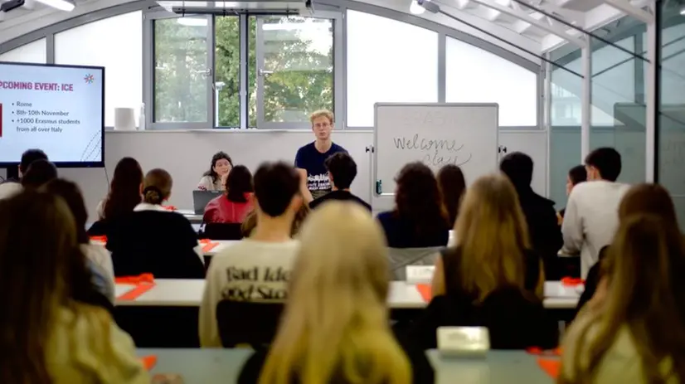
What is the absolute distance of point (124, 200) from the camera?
370 centimetres

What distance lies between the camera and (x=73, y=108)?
7422 mm

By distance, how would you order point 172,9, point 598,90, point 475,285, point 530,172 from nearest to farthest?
point 475,285, point 530,172, point 598,90, point 172,9

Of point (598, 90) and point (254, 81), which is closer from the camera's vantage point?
point (598, 90)

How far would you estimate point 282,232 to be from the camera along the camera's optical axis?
8.35 feet

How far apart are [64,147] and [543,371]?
21.1ft

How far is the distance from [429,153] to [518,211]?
15.9 feet

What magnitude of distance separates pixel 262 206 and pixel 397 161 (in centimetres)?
483

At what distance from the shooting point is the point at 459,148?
7.29 m

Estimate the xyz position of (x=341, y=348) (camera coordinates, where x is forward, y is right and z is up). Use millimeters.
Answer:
(1379, -2, -300)

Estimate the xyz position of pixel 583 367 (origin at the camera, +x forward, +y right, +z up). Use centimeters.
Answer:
(163, 54, -40)

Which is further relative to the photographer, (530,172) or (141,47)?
(141,47)

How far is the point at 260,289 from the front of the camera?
242cm

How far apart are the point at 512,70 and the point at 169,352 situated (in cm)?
660

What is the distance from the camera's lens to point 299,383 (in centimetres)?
141

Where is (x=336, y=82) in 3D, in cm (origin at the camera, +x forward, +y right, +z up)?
(805, -7, 122)

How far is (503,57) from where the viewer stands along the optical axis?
8039 mm

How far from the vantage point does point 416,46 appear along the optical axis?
26.5ft

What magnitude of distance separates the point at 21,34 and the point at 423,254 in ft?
21.4

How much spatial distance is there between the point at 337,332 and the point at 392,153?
235 inches

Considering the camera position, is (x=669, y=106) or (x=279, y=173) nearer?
(x=279, y=173)

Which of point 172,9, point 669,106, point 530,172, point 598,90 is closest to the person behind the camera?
point 530,172

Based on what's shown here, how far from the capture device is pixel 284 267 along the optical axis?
2.42m
